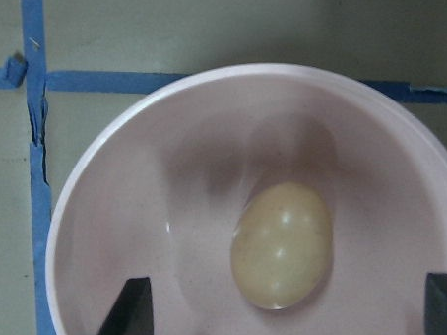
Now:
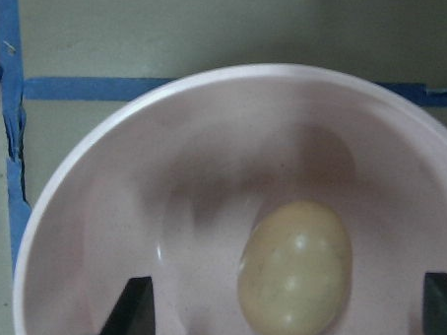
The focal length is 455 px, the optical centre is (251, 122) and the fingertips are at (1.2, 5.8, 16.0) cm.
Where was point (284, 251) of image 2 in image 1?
[272, 226]
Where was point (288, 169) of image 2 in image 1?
[282, 156]
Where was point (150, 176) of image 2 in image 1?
[161, 161]
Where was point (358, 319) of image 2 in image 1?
[341, 289]
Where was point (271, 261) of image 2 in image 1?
[260, 234]
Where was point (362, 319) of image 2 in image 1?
[345, 289]
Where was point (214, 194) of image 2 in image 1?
[216, 177]
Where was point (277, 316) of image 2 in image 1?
[265, 284]
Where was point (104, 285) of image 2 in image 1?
[119, 256]
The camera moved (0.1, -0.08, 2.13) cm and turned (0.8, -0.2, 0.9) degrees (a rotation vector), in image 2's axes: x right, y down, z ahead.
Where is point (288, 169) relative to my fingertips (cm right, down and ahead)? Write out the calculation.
Match in image 1: (282, 156)
Lens distortion: small
Without the rotation = (282, 156) rotated by (-0.8, 0.2, -0.9) degrees = (284, 162)
Parallax in y = 162 - 169 = -7 px, too small to triangulate
Depth ≈ 19.1 cm
Right of the camera = (x - centre x) · depth / focal length = (288 - 251) · 19.1 / 455 = 1.6 cm
Down from the camera = (y - centre y) · depth / focal length = (169 - 122) · 19.1 / 455 = 2.0 cm
From the fingertips = (right, down, depth) - fingertips = (1.6, 2.0, 19.1) - (1.2, 5.8, 16.0) = (0.4, -3.8, 3.1) cm
Would closing now pinch that exact spot? no
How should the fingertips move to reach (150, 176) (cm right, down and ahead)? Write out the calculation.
Match in image 1: (161, 161)
Lens distortion: small, but the point shifts too little to triangulate reliably
Depth ≈ 17.9 cm
Right of the camera = (x - centre x) · depth / focal length = (150 - 251) · 17.9 / 455 = -4.0 cm
Down from the camera = (y - centre y) · depth / focal length = (176 - 122) · 17.9 / 455 = 2.1 cm
From the fingertips = (right, down, depth) - fingertips = (-4.0, 2.1, 17.9) - (1.2, 5.8, 16.0) = (-5.2, -3.7, 1.9) cm
Would closing now pinch that exact spot? no
